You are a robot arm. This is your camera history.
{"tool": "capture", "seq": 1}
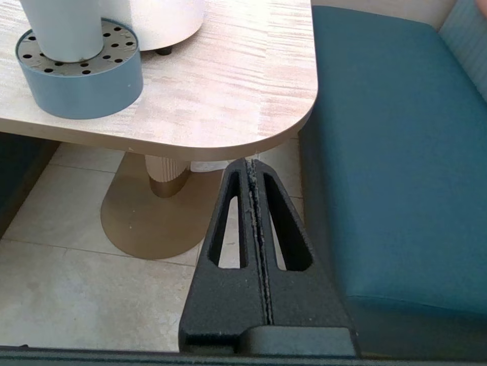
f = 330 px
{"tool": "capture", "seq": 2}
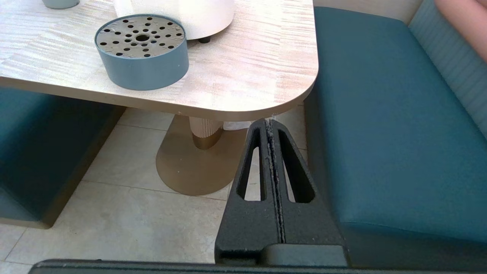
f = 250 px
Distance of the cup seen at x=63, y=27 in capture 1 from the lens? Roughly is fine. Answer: 28 cm
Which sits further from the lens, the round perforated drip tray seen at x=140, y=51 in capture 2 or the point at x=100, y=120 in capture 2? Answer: the point at x=100, y=120 in capture 2
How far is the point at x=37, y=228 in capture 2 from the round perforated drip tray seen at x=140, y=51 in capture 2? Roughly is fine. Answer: 97 cm
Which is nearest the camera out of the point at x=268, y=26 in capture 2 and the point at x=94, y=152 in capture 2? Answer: the point at x=268, y=26 in capture 2
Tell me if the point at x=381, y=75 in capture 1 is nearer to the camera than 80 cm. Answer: no
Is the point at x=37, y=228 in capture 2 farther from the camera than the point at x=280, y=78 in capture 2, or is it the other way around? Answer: the point at x=37, y=228 in capture 2
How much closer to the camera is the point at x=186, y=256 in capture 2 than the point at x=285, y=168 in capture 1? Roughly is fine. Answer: 44 cm
